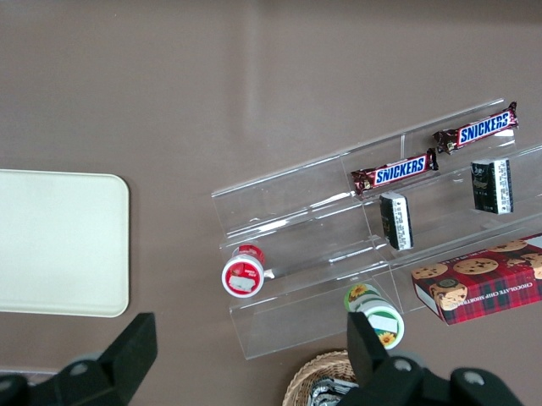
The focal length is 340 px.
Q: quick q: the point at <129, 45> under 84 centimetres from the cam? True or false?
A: True
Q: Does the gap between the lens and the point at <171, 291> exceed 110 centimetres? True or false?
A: False
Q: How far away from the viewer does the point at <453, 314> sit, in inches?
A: 14.2 inches
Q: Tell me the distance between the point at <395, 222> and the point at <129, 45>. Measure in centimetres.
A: 50.0 centimetres
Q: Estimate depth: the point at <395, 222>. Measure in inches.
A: 17.1 inches
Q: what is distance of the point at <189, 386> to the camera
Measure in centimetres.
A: 61.2 centimetres
